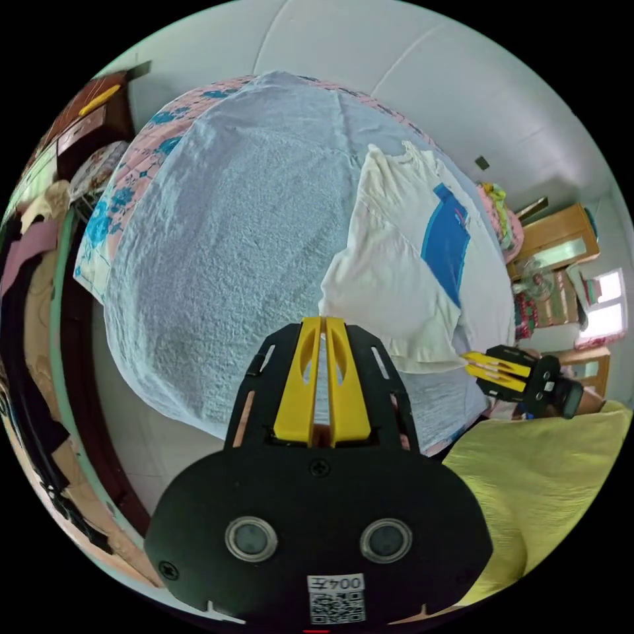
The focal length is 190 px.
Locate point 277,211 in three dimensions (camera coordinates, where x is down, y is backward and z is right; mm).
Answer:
(-165, -247, -64)

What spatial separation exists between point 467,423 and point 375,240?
1.792ft

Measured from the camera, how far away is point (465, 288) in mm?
431

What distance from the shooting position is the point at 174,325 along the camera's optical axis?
17.2 centimetres

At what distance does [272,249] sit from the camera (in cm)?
23.8

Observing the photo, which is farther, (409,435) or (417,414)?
(417,414)

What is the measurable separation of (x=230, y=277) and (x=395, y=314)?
10.21 inches

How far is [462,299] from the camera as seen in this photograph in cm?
41.1

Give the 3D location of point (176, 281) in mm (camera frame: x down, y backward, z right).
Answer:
(-48, -176, -168)

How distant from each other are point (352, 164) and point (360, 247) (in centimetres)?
24.3

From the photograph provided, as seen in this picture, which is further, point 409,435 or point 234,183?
point 234,183

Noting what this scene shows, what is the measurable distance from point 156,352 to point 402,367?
35.2cm

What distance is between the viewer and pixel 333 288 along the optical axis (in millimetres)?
255

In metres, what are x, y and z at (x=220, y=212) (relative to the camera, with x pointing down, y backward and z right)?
(-0.153, -0.212, -0.139)

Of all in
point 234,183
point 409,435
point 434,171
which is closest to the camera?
point 409,435

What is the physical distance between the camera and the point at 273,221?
0.244m

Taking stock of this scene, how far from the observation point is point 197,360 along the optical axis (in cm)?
18.3

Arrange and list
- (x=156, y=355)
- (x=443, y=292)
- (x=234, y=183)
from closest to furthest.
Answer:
1. (x=156, y=355)
2. (x=234, y=183)
3. (x=443, y=292)

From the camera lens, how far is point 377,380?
0.260 feet

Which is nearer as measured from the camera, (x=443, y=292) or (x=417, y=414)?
(x=417, y=414)

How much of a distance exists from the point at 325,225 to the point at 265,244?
0.345 ft

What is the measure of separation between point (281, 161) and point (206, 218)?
0.603 ft

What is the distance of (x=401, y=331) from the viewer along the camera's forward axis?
0.992 ft
